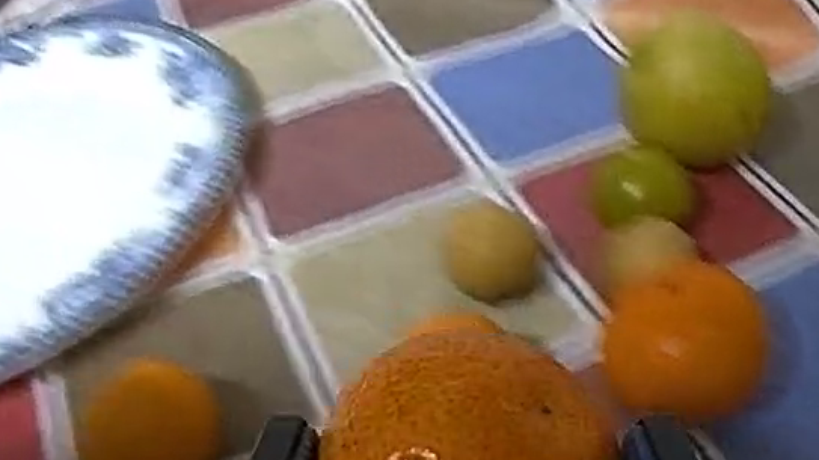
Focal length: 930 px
Treated as a south-up map, would the small mandarin at (150, 427) lie to the north of the yellow-green apple?
A. yes
B. no
Answer: A
Which is nearer to bumping into the bottom border of the picture: the small mandarin at (150, 427) or the yellow-green apple?
A. the small mandarin
B. the yellow-green apple
Answer: A
If this photo were mirrored by mistake, on which side of the yellow-green apple would the small mandarin at (150, 427) appear, right or left?
A. left
B. right
Answer: B
Would a person facing the camera need to reach to their right to get the plate at (3, 190)?
A. yes
B. no
Answer: A
Suppose the robot picks up the yellow-green apple, then the small mandarin at (150, 427). Which way does its hand move between the picks, left or right?
A. right
B. left
Answer: B
